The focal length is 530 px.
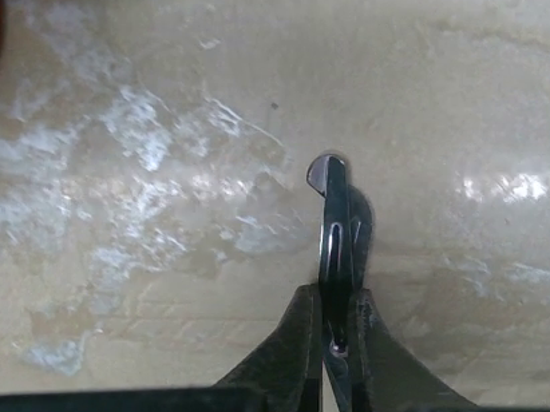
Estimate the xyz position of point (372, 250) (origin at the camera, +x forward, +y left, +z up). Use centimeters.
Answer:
(14.3, -2.7, -1.2)

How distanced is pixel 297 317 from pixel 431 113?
0.060 m

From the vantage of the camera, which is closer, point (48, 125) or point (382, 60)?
point (382, 60)

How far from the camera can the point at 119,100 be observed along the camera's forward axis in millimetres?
144

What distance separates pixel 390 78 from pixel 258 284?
0.068m

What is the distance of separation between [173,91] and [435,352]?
0.103 m

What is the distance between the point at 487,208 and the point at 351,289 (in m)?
0.043

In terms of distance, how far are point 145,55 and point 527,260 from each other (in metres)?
0.114

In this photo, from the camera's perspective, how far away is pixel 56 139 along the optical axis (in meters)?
0.151

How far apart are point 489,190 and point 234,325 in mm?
83

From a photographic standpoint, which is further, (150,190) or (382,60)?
(150,190)

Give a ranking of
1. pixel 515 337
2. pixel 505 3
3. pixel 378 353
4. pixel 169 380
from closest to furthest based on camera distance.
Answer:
pixel 378 353 < pixel 505 3 < pixel 515 337 < pixel 169 380

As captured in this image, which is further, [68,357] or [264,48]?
[68,357]

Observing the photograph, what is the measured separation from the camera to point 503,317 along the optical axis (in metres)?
0.142

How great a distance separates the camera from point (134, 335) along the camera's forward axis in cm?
16.7

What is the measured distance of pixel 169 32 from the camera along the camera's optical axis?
136 mm

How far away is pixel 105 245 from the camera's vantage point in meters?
0.158

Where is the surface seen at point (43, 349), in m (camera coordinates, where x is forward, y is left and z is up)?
(0.175, 0.073, -0.046)

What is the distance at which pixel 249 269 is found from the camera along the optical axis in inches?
6.00

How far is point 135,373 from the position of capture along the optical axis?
0.171m

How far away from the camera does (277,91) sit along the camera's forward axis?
0.444 feet

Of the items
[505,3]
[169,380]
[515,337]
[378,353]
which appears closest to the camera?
[378,353]

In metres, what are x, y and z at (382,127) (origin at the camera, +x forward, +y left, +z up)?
(0.133, -0.027, 0.020)
